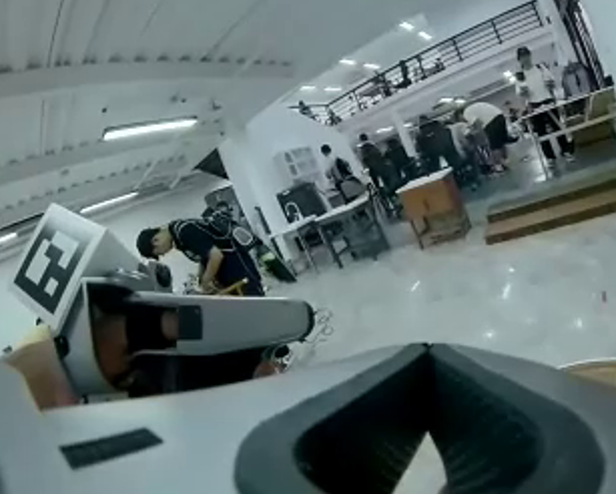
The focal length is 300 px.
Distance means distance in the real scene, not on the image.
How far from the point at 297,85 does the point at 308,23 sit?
1.19 meters

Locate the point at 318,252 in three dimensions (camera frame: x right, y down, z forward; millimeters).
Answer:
(158, 83, 5117)

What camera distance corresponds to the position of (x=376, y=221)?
401.4cm

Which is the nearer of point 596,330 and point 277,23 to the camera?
point 596,330

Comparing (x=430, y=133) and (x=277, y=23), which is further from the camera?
(x=430, y=133)

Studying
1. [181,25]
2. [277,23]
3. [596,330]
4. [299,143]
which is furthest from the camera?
[299,143]

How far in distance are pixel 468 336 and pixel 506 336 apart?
0.24 m

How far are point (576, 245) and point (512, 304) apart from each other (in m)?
0.75

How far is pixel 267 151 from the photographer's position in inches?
201.18

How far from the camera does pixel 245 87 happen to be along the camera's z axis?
383.8 cm

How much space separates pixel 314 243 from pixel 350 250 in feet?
2.82

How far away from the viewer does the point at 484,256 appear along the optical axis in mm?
2342

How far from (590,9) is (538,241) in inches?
112.98

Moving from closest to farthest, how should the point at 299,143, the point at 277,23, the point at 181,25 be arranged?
1. the point at 181,25
2. the point at 277,23
3. the point at 299,143

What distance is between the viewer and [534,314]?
1.36 meters

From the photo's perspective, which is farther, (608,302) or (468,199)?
(468,199)

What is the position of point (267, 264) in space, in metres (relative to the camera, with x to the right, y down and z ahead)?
(-0.312, 0.133, 2.531)

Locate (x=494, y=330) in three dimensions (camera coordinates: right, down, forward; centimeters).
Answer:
(98.9, 50.9, 147.6)

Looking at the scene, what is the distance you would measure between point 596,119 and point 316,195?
4082mm

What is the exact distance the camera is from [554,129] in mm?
2419

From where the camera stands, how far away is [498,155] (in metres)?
3.68

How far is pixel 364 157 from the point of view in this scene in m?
4.16

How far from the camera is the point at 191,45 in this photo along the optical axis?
262.3 cm
